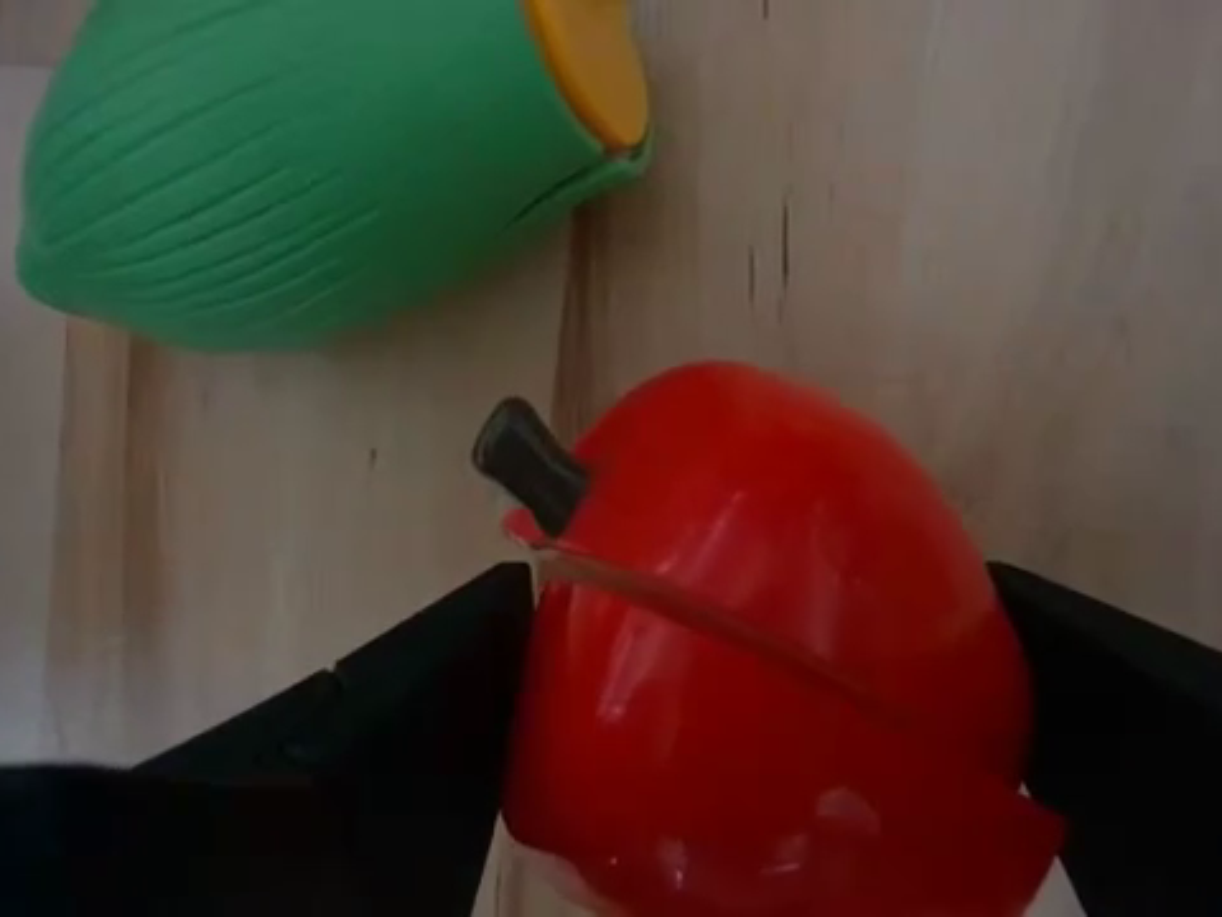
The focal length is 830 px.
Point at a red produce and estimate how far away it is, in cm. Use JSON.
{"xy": [770, 676], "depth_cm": 7.2}
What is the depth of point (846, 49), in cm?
11.0
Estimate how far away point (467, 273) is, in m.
0.106
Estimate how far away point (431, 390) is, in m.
0.126
